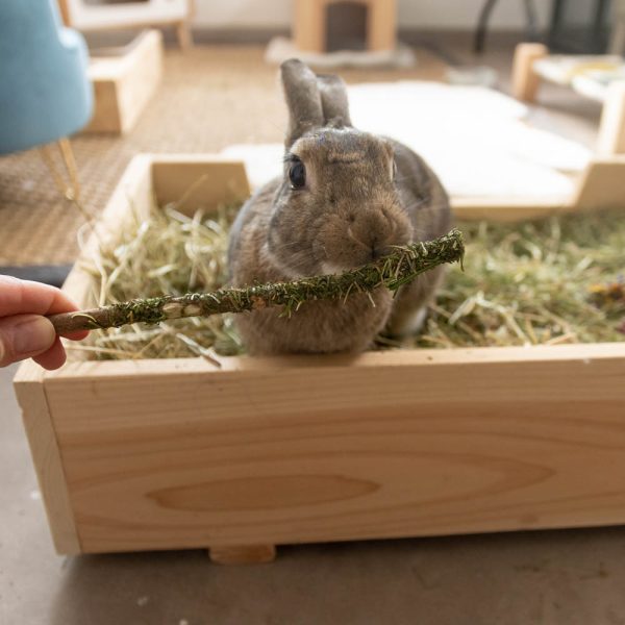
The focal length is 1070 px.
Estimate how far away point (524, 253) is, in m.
1.18
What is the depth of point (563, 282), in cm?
109.1
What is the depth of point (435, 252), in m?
0.76
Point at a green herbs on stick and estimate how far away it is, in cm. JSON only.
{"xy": [274, 292], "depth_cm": 76.4}
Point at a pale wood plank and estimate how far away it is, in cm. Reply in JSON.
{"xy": [47, 456], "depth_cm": 83.8}
